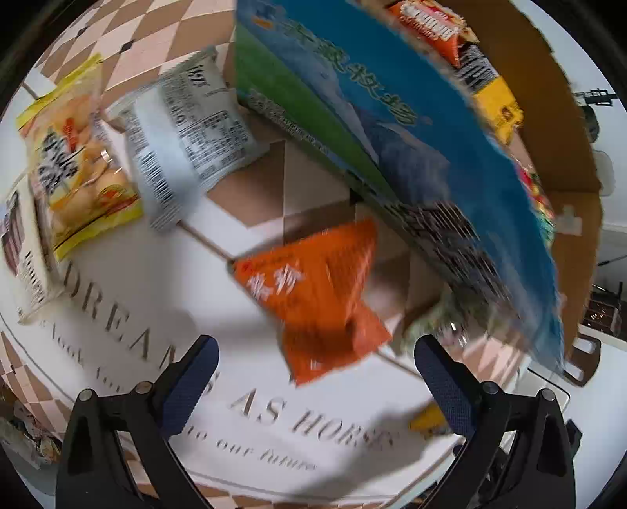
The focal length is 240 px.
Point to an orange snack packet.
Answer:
[317, 301]

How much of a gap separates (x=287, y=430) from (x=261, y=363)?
0.272 ft

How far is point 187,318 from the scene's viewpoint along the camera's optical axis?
0.479 ft

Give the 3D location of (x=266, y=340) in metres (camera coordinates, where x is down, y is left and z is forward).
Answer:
(0.055, 0.034, 0.163)

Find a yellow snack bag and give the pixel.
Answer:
(78, 165)

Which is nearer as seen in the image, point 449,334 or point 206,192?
point 206,192

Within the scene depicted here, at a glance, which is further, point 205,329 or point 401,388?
point 401,388

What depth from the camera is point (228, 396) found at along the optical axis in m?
0.160

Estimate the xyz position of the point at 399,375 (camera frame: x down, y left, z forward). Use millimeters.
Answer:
(105, -81, 198)

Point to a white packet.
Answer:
(188, 129)

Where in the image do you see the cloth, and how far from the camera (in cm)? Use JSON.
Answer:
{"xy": [164, 282], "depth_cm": 13.8}

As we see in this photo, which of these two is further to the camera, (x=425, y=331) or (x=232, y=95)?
(x=425, y=331)

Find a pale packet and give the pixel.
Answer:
(28,258)

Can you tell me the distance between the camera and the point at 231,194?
14.2cm

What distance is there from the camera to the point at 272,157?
14.6 cm

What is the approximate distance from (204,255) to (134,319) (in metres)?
0.077

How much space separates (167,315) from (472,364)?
0.335 m

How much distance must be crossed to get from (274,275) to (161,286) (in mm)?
80

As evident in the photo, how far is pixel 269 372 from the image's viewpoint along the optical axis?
0.166 metres

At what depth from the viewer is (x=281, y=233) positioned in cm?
15.5

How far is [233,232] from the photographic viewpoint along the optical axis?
14.7 cm

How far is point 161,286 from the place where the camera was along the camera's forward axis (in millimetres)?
138
